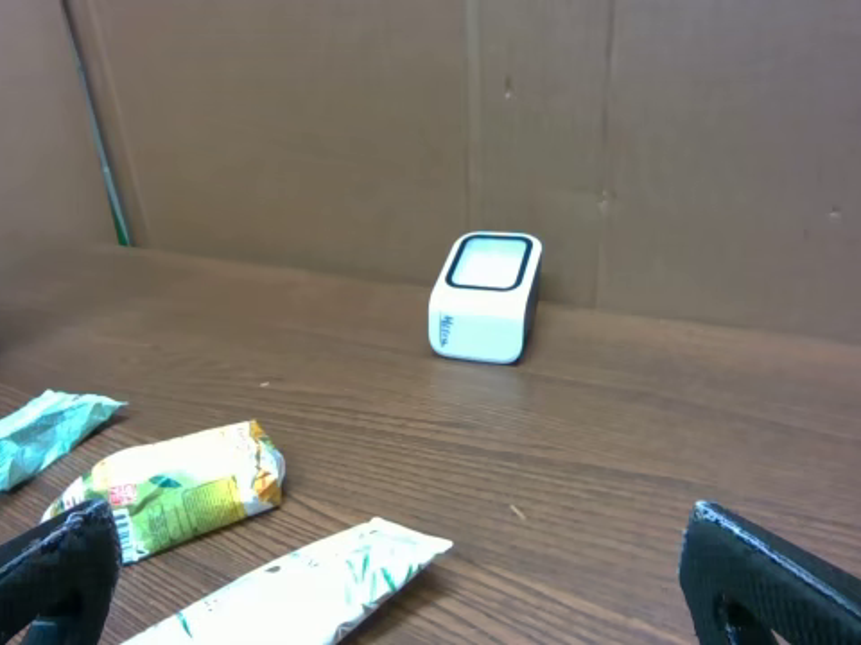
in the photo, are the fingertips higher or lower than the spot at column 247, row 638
In the photo, the fingertips appear higher than the spot at column 247, row 638.
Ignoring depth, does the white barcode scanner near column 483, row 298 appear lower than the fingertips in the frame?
No.
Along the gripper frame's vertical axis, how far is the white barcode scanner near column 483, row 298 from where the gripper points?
Go 12.8 centimetres down.
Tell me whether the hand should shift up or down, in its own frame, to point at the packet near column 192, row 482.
Move down.
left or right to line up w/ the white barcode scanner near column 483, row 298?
Right!
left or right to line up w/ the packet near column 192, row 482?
Left!
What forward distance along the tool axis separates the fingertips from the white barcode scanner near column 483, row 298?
The white barcode scanner near column 483, row 298 is 41.2 centimetres ahead.
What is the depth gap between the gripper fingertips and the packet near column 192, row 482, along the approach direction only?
20.3 centimetres or so.
